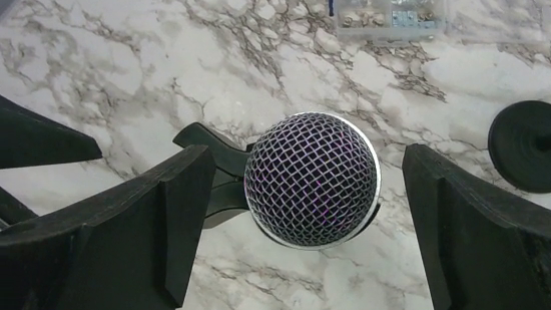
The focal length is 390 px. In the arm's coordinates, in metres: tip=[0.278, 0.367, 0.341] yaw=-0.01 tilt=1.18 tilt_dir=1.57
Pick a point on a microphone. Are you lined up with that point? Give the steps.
Microphone: pixel (308, 178)
Where the gripper would land, going straight down: (307, 154)
Gap right in the picture ≈ 0.002 m
Gap up in the picture ≈ -0.011 m
Picture right, in the arm's axes = (cos(yaw), sin(yaw)) = (cos(-0.01), sin(-0.01)) = (1.000, -0.010)
Picture up, in the arm's axes = (-sin(yaw), cos(yaw)) = (0.010, 1.000)
Move = gap right × picture right + gap up × picture up = 0.002 × (1.000, -0.010) + (-0.011) × (0.010, 1.000) = (0.002, -0.011) m
Goal = tip + move = (0.278, 0.367) + (0.002, -0.011) = (0.280, 0.356) m
Length of the move = √(0.002² + (-0.011)²) = 0.011 m
Lined up (within 0.02 m)? 0.011 < 0.02, so yes
